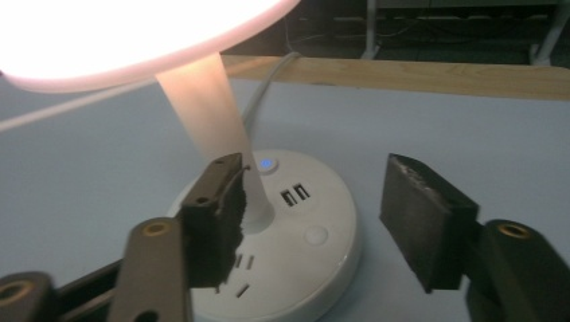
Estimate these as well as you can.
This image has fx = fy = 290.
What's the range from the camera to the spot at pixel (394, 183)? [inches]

The camera is 3.6 in from the spot at pixel (394, 183).

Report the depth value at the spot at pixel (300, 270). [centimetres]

About 14.2 cm.

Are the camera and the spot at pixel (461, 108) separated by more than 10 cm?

yes

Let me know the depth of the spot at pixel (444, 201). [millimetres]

71 mm, roughly.

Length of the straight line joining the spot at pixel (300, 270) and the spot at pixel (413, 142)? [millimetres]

About 149 mm apart.

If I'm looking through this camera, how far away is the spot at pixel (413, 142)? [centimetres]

It's roughly 23.4 cm from the lens.

